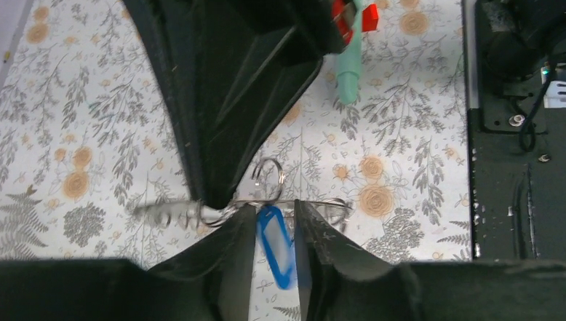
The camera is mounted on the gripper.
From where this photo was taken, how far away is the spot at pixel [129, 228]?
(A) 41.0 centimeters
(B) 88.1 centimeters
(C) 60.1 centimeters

A

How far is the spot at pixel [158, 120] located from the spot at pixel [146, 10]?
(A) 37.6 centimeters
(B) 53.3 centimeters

A

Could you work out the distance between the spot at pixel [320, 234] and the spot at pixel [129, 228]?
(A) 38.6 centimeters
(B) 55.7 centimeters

A

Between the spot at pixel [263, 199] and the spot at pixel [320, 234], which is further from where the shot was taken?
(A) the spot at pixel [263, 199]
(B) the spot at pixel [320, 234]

A

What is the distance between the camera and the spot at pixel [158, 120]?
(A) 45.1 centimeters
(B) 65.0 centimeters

A

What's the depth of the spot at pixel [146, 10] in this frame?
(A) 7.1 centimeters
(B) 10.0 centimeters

B

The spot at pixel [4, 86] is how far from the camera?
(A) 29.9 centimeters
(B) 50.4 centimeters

B

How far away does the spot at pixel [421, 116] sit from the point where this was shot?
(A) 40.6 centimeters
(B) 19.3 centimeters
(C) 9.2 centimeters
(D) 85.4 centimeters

A

